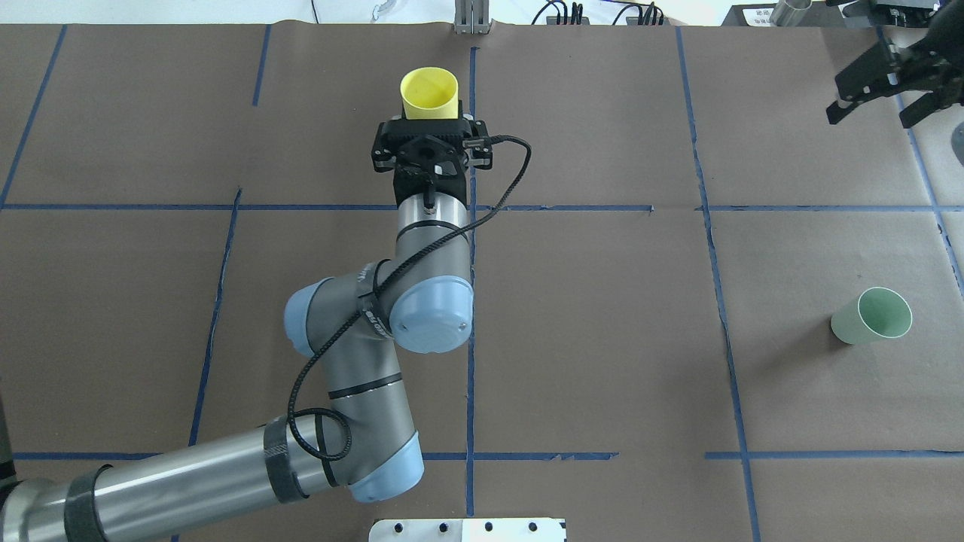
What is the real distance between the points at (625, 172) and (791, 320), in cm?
35.8
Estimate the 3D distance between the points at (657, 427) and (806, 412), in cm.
22.9
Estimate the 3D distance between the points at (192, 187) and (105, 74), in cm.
32.0
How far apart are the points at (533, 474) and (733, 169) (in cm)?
62.3
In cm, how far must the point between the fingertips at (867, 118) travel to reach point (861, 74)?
10.2
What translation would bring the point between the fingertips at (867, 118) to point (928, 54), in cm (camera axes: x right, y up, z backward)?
-2.1, 2.8, 10.6
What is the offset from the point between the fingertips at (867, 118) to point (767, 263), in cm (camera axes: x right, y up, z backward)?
3.6, -15.8, -27.6
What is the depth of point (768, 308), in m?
0.836
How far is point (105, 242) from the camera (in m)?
0.862
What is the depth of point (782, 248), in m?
0.875
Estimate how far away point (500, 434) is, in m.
0.765
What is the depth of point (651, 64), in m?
1.014
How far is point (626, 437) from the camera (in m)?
0.767
